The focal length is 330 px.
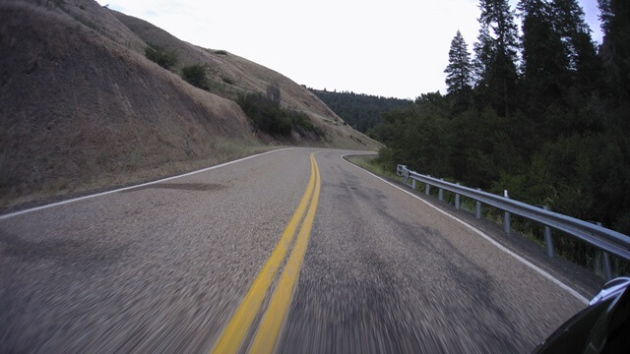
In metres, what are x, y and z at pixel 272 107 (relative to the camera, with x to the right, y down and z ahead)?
(-6.23, -10.10, 47.41)

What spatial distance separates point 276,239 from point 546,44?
3540 cm

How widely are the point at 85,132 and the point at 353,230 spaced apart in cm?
1290

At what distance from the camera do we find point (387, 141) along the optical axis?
103ft

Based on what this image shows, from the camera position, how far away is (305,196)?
8312mm

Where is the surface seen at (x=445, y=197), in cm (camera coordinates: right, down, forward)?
(619, 96, 1547)

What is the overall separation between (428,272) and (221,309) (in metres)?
2.35

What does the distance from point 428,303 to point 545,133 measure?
27.1 m

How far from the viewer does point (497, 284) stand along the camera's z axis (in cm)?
363

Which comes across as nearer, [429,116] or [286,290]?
[286,290]

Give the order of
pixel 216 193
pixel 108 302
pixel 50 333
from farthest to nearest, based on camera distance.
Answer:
pixel 216 193
pixel 108 302
pixel 50 333

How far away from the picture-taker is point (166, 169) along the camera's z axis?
487 inches

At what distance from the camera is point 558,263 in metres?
5.00

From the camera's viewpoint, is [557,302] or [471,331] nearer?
[471,331]

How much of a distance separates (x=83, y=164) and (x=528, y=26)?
3893cm

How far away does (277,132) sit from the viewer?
159 ft

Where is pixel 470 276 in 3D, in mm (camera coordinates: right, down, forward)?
(1788, 1152, 3758)

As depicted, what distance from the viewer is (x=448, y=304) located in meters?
2.97

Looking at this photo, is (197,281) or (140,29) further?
(140,29)

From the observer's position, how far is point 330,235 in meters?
4.98

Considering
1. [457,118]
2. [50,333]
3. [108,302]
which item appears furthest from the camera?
[457,118]

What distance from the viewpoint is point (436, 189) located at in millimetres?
16859

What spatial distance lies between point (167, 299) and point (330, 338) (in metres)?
1.40
